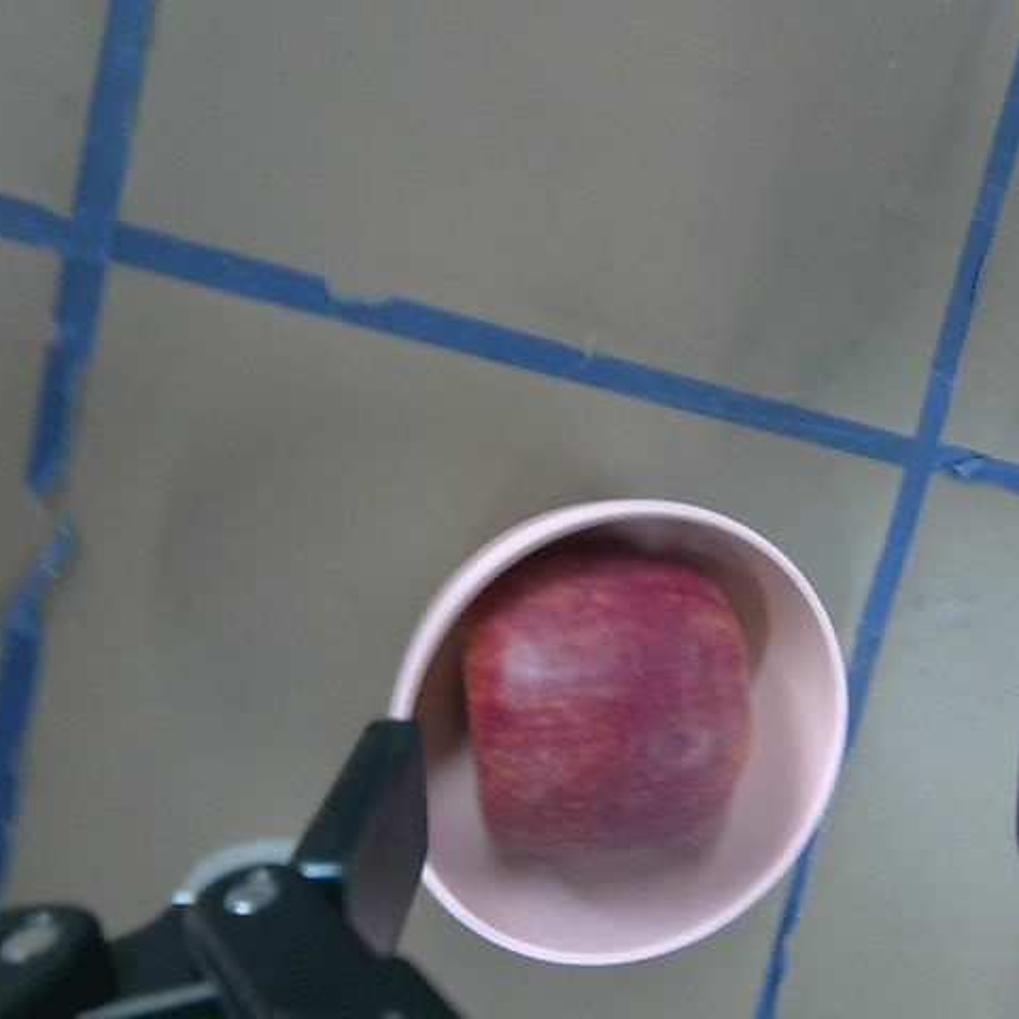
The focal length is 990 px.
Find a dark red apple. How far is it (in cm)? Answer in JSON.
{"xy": [603, 667], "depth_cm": 23.0}
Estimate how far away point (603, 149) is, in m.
0.270
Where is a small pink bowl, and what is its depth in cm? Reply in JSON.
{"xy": [627, 907], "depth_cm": 27.0}
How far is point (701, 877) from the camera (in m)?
0.275
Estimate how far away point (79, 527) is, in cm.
24.7
